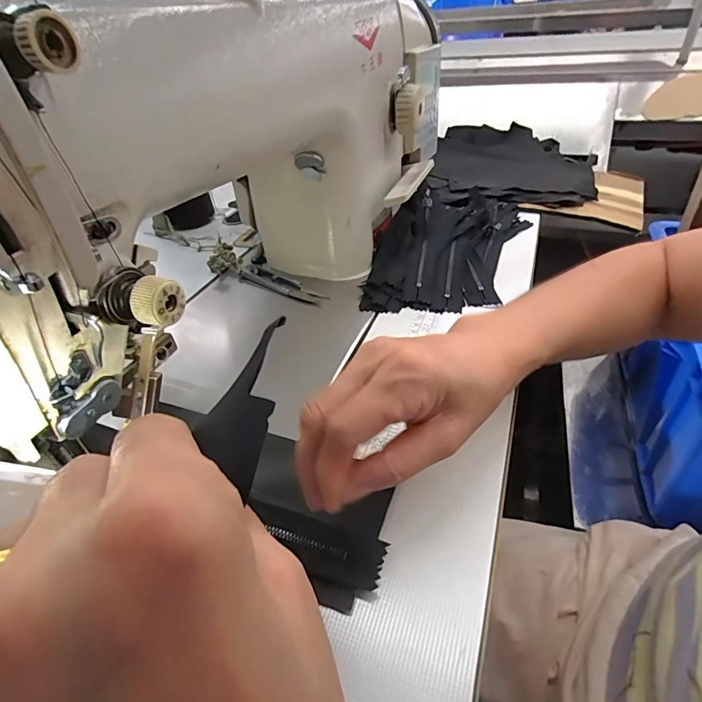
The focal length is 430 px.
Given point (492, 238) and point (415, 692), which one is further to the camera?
point (492, 238)

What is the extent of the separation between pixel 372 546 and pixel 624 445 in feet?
1.687

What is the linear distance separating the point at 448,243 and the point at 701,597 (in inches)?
13.02

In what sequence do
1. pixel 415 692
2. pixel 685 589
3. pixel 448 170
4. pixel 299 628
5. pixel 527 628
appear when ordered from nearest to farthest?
pixel 299 628
pixel 415 692
pixel 685 589
pixel 527 628
pixel 448 170

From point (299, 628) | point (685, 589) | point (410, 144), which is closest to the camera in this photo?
point (299, 628)

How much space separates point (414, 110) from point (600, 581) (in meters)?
0.430

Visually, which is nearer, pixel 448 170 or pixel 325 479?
pixel 325 479

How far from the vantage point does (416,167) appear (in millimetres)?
455

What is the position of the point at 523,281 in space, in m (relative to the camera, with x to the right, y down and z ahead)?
(0.159, -0.064, 0.393)

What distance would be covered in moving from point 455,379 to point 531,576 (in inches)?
10.70

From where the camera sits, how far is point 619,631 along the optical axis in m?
0.280

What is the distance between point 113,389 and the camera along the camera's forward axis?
0.206 m

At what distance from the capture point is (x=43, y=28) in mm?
116

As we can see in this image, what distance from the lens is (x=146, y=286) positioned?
0.555 ft

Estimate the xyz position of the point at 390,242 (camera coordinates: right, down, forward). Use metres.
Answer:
(0.041, -0.112, 0.444)

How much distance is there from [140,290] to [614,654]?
0.343 meters

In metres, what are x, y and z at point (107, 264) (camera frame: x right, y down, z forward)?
(-0.100, -0.035, 0.175)

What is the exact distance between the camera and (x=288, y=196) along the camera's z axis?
379 millimetres

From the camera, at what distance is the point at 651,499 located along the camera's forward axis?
19.05 inches

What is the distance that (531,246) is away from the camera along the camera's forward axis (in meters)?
0.460

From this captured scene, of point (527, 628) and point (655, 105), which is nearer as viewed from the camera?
point (527, 628)

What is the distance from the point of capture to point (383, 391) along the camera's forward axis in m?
0.176

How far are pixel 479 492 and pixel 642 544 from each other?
0.763ft
